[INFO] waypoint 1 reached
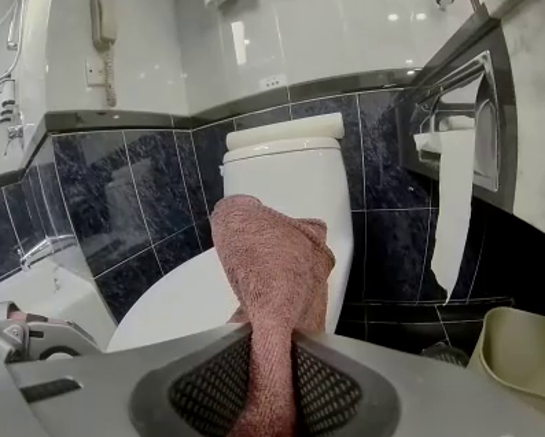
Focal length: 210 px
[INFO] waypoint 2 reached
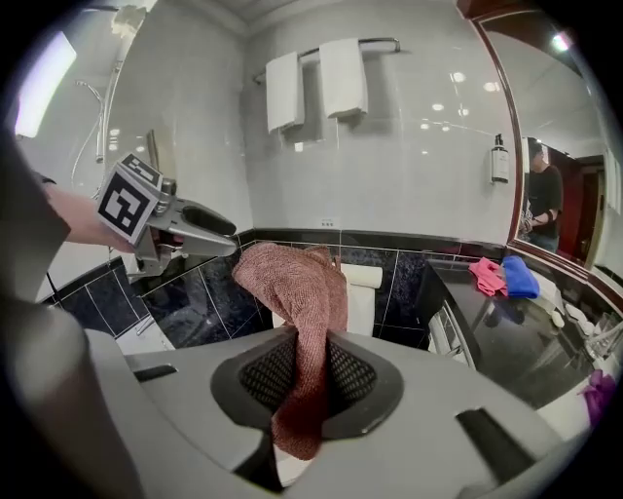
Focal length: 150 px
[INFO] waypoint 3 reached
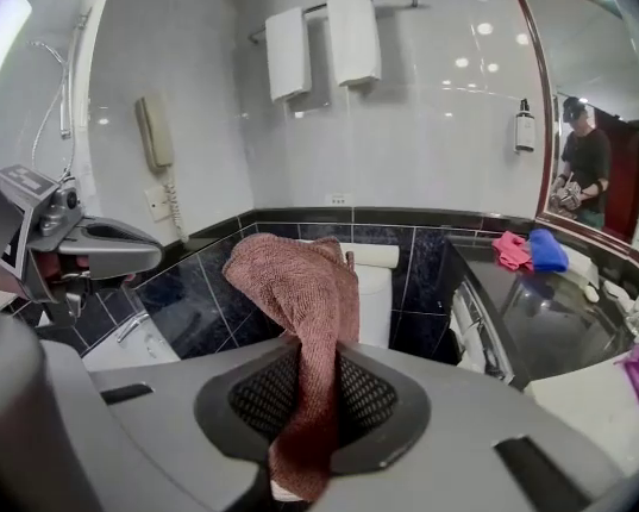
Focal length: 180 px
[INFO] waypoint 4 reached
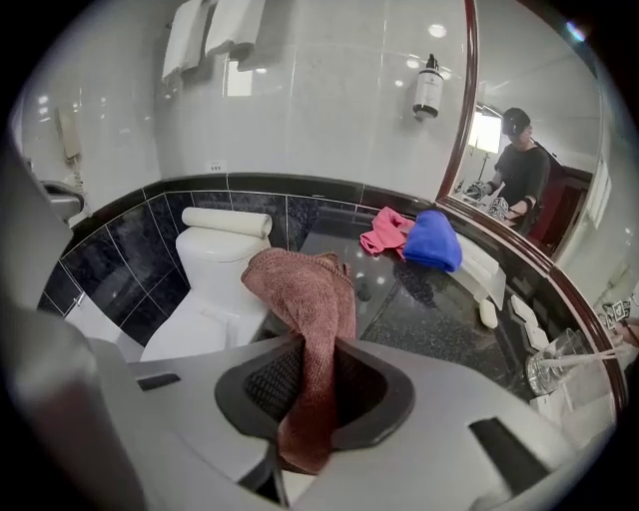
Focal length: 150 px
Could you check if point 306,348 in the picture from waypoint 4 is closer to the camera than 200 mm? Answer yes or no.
Yes.
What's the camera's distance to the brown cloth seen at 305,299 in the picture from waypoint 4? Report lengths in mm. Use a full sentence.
The brown cloth seen at 305,299 in the picture from waypoint 4 has a depth from the camera of 95 mm.
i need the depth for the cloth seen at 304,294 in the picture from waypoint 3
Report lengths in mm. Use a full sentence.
The z-distance from the camera to the cloth seen at 304,294 in the picture from waypoint 3 is 97 mm.
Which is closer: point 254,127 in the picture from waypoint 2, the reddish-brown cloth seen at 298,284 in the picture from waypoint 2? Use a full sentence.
Between point 254,127 in the picture from waypoint 2 and the reddish-brown cloth seen at 298,284 in the picture from waypoint 2, the one closer to the camera is the reddish-brown cloth seen at 298,284 in the picture from waypoint 2.
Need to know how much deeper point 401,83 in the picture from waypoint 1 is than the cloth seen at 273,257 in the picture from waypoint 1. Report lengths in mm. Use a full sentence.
The extra depth of point 401,83 in the picture from waypoint 1 over the cloth seen at 273,257 in the picture from waypoint 1 is 422 mm.
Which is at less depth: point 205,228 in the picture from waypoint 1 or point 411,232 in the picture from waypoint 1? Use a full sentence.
Weighing point 205,228 in the picture from waypoint 1 against point 411,232 in the picture from waypoint 1 for camera distance, the nearer is point 411,232 in the picture from waypoint 1.
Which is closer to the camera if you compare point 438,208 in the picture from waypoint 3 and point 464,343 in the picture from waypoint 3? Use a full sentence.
In the depth comparison of point 438,208 in the picture from waypoint 3 and point 464,343 in the picture from waypoint 3, the closer one is point 464,343 in the picture from waypoint 3.
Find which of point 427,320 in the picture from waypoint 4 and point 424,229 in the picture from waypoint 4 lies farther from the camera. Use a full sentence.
Out of point 427,320 in the picture from waypoint 4 and point 424,229 in the picture from waypoint 4, the one further from the camera is point 424,229 in the picture from waypoint 4.
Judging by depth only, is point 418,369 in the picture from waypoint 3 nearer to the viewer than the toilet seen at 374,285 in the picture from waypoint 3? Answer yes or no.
Yes.
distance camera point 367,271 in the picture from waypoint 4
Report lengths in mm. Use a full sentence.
Point 367,271 in the picture from waypoint 4 sits 248 mm from the camera.
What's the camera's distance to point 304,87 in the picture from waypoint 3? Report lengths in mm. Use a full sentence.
The camera depth at point 304,87 in the picture from waypoint 3 is 415 mm.
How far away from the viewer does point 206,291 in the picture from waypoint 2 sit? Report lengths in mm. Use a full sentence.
The distance between the lens and point 206,291 in the picture from waypoint 2 is 512 mm.
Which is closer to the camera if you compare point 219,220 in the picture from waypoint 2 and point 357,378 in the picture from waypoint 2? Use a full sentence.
Checking point 219,220 in the picture from waypoint 2 against point 357,378 in the picture from waypoint 2, the one with less depth is point 357,378 in the picture from waypoint 2.
